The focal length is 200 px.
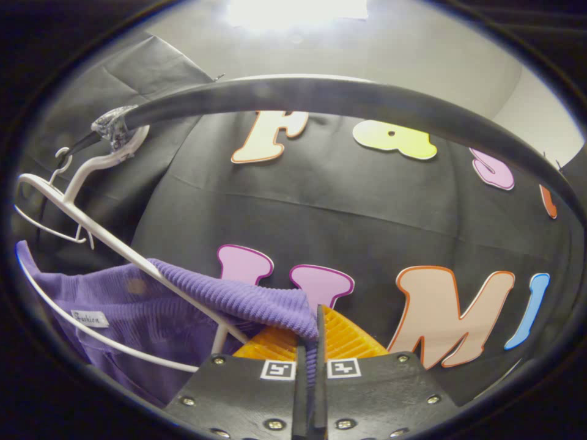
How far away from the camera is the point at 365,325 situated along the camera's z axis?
0.294 meters

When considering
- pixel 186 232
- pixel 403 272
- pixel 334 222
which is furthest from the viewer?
pixel 186 232

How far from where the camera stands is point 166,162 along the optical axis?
0.517 meters

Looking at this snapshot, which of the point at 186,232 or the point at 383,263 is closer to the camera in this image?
the point at 383,263

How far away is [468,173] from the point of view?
1.153 ft

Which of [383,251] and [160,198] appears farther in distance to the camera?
[160,198]

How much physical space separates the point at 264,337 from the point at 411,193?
1.346 feet

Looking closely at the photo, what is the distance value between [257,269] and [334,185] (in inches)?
10.34

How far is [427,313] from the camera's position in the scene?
0.257 metres

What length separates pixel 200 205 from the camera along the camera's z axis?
0.482 meters

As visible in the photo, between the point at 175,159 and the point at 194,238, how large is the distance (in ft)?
1.079

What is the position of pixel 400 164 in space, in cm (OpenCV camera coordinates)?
(25.3, -15.5, 40.0)

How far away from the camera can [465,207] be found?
0.319 m

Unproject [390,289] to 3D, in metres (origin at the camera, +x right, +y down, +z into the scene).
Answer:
(0.175, 0.144, 0.305)

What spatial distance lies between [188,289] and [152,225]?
0.527m

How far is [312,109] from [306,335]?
0.120 metres

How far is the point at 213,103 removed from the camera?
2.62 inches

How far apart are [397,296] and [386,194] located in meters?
0.238

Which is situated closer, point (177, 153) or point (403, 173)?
point (403, 173)

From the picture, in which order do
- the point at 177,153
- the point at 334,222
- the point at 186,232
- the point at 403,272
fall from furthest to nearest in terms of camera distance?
the point at 177,153 → the point at 186,232 → the point at 334,222 → the point at 403,272

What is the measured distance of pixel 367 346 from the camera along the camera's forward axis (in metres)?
0.075

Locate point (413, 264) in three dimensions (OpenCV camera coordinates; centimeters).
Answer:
(22.2, 9.5, 30.8)

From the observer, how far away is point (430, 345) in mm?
229
